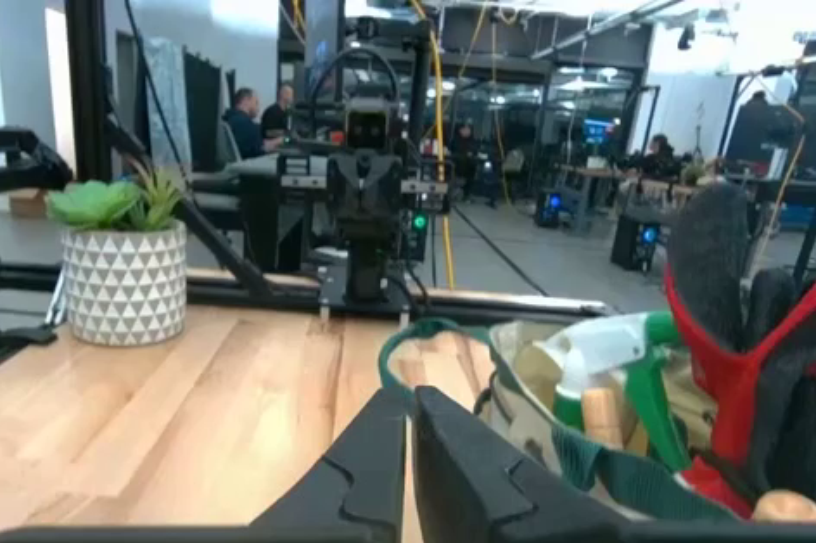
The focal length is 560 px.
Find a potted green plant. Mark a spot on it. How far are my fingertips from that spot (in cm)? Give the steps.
Where the fingertips would meet: at (409, 409), depth ≈ 10.9 cm
Potted green plant: at (123, 234), depth ≈ 57.1 cm
Ahead = object depth − fingertip depth = 57.1 − 10.9 = 46.2 cm
Right of the fingertips ≈ -24.7 cm
Down from the fingertips ≈ -10.0 cm
Total distance = √(ahead² + right² + down²) = √(46.2² + (-24.7)² + (-10.0)²) = 53.3 cm
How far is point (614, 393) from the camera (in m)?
0.275
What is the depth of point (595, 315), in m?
0.812
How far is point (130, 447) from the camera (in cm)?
43.1
